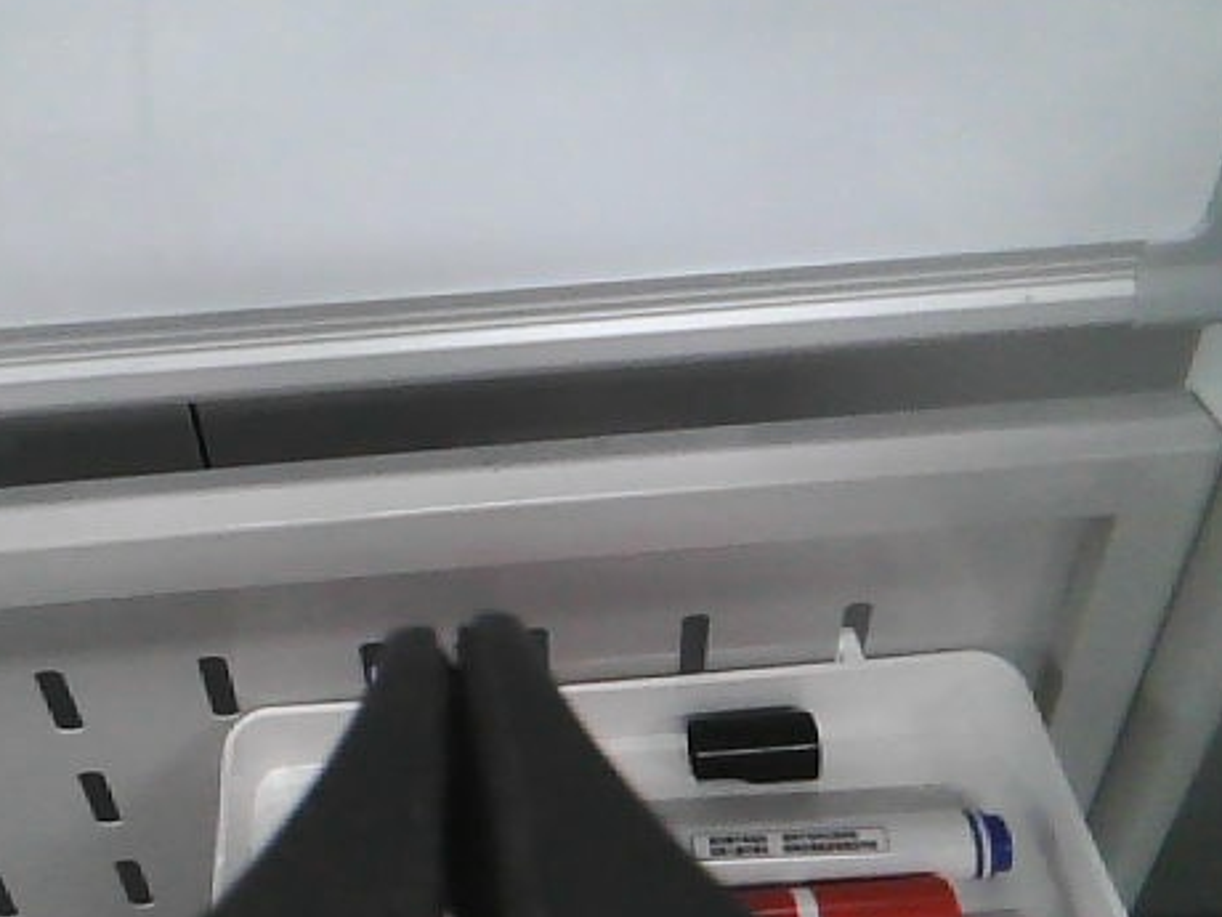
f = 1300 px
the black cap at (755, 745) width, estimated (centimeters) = 2
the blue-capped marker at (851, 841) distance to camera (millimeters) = 323
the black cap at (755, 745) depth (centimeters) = 33
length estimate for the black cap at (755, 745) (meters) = 0.03
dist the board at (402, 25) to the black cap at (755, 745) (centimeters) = 20
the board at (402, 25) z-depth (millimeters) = 246
